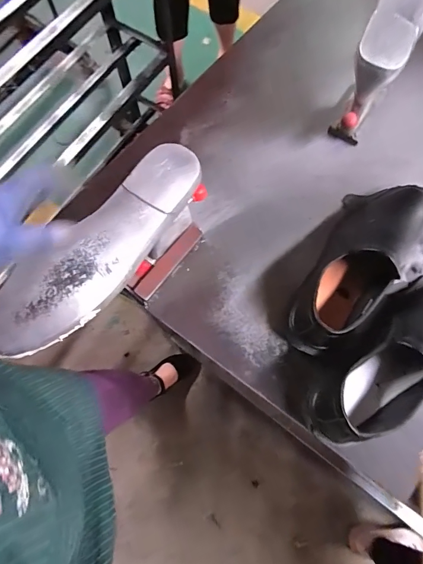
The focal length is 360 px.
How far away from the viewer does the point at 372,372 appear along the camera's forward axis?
50.4 centimetres

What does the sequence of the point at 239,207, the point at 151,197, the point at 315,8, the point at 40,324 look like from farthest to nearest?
1. the point at 315,8
2. the point at 239,207
3. the point at 151,197
4. the point at 40,324

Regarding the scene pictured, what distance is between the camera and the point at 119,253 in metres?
0.388

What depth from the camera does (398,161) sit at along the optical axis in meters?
0.631

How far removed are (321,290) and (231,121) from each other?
356 mm

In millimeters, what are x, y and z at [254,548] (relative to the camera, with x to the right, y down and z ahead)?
(130, 790, 1075)

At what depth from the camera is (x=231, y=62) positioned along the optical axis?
0.671 metres

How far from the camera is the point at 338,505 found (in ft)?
3.640

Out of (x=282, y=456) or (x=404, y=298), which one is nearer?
(x=404, y=298)

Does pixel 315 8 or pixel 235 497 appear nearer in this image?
pixel 315 8

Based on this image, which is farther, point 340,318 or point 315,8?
point 315,8

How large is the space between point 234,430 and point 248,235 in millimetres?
844

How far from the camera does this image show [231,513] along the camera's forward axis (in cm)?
111.5

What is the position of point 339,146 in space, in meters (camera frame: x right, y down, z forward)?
(0.228, -0.240, 0.632)

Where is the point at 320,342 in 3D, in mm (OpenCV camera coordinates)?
(153, 85, 500)

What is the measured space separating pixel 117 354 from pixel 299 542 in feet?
2.651

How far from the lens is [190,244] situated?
0.573m

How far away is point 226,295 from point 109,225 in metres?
0.225

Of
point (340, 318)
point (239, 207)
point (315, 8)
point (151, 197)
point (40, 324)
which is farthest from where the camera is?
point (315, 8)

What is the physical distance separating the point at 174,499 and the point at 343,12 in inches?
53.85

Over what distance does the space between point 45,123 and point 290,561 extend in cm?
138.3

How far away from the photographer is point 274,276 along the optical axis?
564 mm

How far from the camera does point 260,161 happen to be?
637 mm
